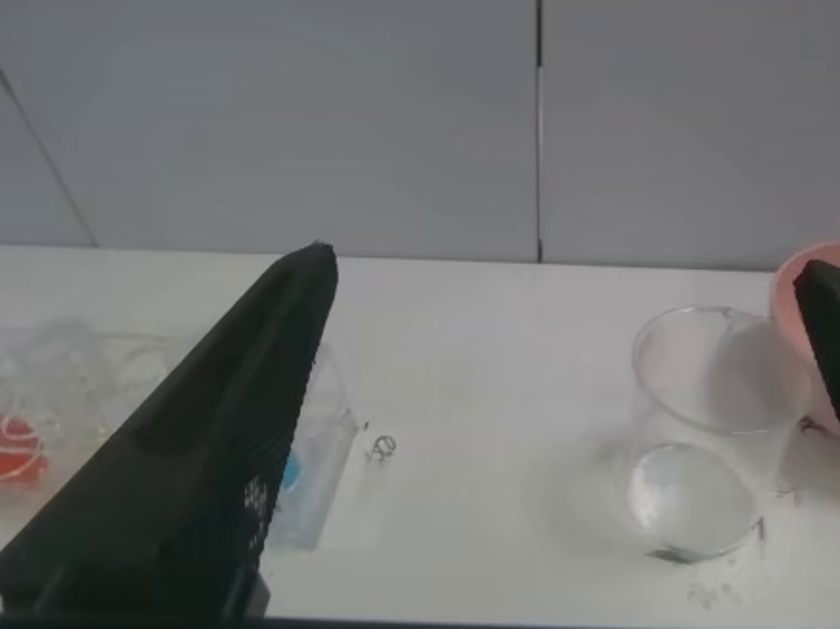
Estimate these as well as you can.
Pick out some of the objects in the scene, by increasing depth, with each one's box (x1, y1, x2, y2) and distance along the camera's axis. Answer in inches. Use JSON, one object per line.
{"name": "clear plastic cup", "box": [622, 308, 811, 562], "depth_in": 11.9}
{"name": "clear plastic bag", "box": [268, 344, 358, 551], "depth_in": 14.8}

